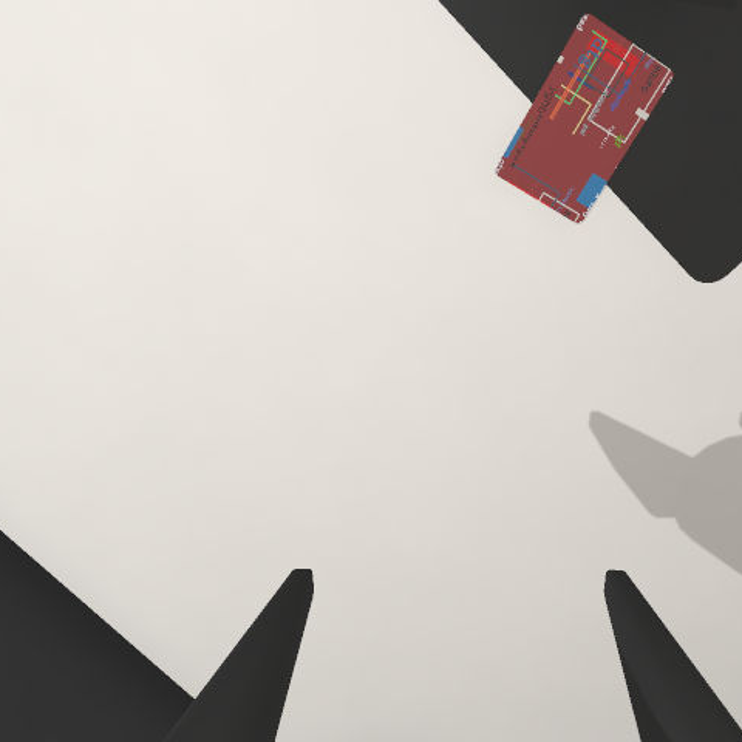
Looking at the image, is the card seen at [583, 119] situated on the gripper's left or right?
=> right
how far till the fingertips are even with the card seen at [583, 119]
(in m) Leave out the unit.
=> 0.242
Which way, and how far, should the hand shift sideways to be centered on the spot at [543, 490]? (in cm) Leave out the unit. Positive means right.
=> 5.1
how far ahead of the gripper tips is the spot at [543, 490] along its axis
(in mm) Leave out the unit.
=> 237
